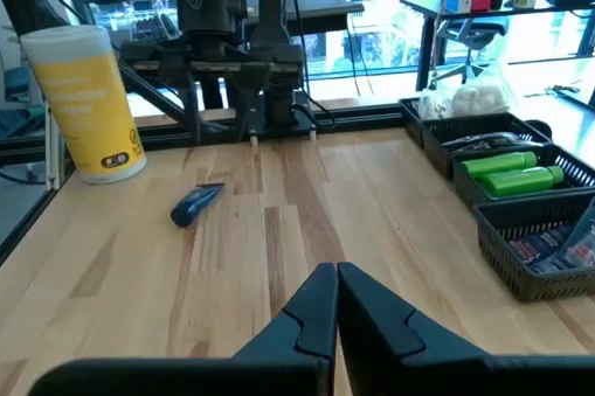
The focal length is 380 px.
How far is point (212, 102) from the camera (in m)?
1.12
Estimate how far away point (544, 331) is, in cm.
34.1
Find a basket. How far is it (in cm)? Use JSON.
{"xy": [513, 217], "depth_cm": 42.1}
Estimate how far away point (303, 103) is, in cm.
74.6
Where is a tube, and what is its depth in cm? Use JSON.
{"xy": [186, 210], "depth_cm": 47.7}
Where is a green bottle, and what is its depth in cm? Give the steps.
Location: (532, 180)
Edges: (484, 187), (563, 175)
Size in the image = √((563 - 484)² + (187 - 175)²) = 80 px
True size ≈ 10.0 cm
Distance = focal length · true size / size in the image = 380 · 10.0 / 80 = 47.5 cm
